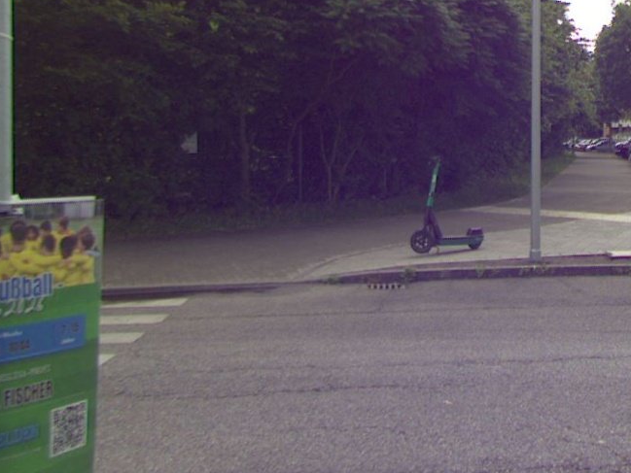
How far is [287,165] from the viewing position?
769 inches

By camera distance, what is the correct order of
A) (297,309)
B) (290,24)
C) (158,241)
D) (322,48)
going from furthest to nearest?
1. (322,48)
2. (290,24)
3. (158,241)
4. (297,309)

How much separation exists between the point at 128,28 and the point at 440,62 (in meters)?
7.08

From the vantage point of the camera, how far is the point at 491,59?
18746 millimetres

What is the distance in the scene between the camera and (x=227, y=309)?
32.1 feet

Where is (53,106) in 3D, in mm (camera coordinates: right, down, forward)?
(-4285, -2140, 17273)

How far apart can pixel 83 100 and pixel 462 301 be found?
963 cm

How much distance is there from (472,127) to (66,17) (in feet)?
33.3

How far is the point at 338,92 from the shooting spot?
18.8 metres

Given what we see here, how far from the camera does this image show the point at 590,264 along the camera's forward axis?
11.3m

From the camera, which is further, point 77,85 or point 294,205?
point 294,205

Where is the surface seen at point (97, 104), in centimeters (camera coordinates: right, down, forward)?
(-354, -215, 1701)

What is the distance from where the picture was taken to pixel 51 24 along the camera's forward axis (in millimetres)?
16035

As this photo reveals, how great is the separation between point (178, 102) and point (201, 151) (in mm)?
3797

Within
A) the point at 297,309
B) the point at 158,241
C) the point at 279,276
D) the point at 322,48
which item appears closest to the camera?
the point at 297,309

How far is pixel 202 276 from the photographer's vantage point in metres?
11.9

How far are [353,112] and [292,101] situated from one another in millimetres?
1305

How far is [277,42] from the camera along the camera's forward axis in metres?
16.4

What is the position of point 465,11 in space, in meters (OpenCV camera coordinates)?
(2.82, -4.13, 18.02)

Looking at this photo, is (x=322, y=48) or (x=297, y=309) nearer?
(x=297, y=309)

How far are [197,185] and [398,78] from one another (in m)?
4.34

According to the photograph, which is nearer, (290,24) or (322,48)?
(290,24)

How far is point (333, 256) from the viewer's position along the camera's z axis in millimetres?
13166
